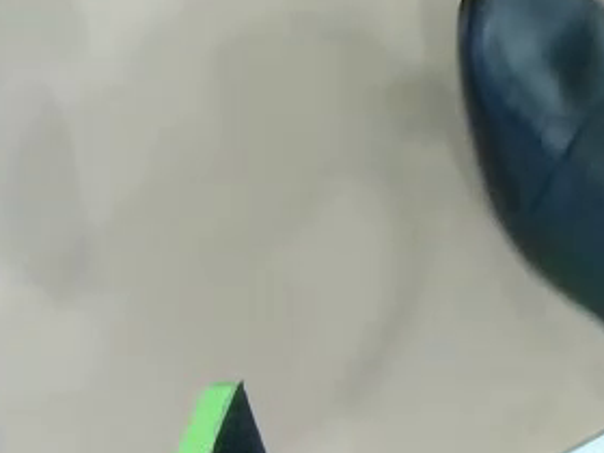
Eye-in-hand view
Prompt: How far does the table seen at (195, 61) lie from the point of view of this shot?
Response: 339mm

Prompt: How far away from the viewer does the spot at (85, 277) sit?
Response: 362mm

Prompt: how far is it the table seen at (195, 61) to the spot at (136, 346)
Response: 139mm

